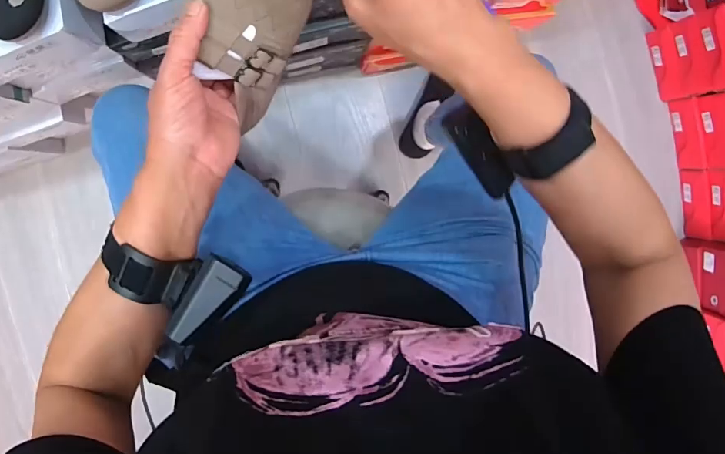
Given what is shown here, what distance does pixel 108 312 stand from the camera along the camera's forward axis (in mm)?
293

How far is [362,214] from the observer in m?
0.55

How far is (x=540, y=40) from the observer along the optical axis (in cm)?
105.0

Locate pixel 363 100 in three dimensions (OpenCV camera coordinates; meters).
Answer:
(0.007, -0.264, 0.976)

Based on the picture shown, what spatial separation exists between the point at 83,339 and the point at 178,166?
142 mm

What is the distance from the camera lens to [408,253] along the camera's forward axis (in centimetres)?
45.4

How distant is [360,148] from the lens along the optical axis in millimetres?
989

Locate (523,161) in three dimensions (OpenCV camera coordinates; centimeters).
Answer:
(10.2, -3.8, 28.4)

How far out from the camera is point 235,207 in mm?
465

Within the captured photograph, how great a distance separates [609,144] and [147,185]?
305 millimetres

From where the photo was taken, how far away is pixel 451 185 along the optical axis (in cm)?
52.5

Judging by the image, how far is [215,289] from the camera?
0.31 m

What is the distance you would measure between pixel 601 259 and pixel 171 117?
1.025 feet

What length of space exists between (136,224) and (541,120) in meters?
0.26

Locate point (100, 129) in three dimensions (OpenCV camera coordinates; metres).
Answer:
(-0.324, -0.118, 0.515)

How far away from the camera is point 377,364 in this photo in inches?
10.36

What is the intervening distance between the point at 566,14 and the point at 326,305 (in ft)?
3.24

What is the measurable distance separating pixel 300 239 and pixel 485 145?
0.798ft
